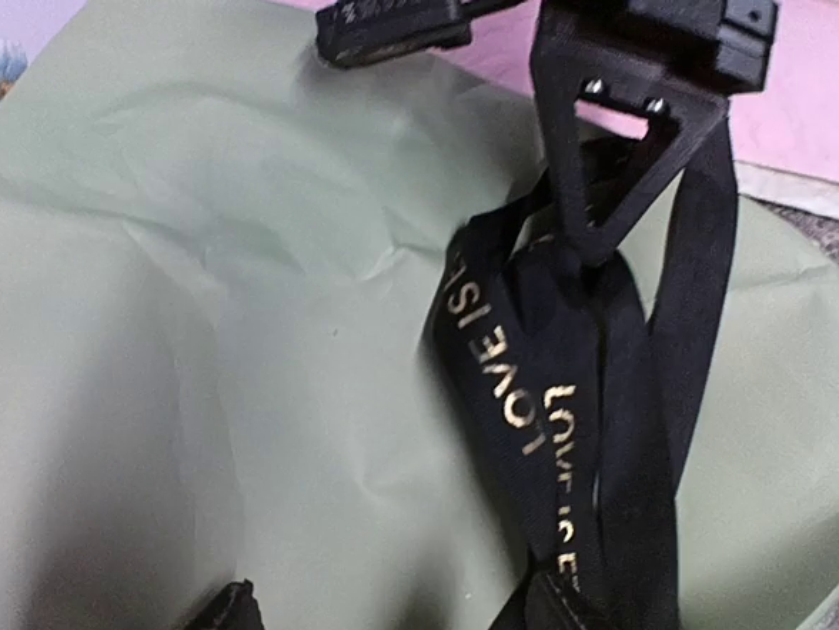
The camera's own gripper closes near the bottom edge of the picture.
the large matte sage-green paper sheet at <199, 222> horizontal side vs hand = left
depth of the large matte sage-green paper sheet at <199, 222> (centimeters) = 14.4
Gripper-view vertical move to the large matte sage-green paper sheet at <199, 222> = up
